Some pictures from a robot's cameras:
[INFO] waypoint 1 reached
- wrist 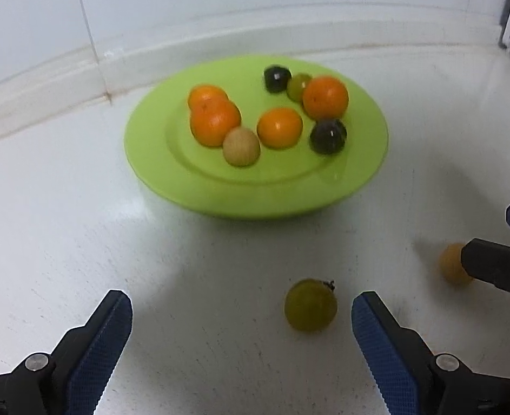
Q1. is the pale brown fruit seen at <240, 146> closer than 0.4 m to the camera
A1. Yes.

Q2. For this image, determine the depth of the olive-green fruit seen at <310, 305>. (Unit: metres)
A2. 0.161 m.

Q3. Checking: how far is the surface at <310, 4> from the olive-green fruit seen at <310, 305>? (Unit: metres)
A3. 0.361 m.

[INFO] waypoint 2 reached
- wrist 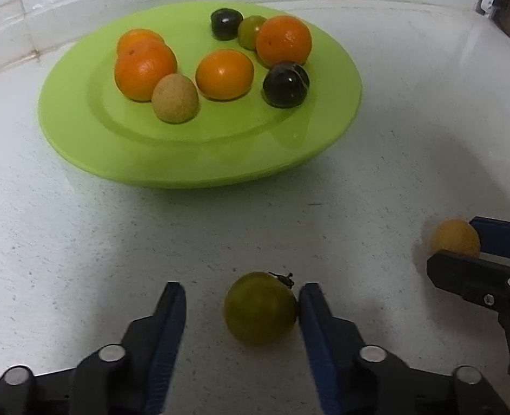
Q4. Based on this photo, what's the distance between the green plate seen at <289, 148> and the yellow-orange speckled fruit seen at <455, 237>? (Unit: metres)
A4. 0.095 m.

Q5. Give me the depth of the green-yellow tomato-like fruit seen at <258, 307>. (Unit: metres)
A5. 0.114 m.

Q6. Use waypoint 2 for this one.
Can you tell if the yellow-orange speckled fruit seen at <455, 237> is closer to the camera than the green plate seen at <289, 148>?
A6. Yes.

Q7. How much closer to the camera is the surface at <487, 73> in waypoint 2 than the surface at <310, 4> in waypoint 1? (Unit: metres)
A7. 0.062 m.

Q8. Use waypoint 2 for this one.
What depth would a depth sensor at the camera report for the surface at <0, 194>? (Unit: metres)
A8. 0.158 m.

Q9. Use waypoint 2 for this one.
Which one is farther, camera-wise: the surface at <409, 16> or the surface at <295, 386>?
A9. The surface at <409, 16>.

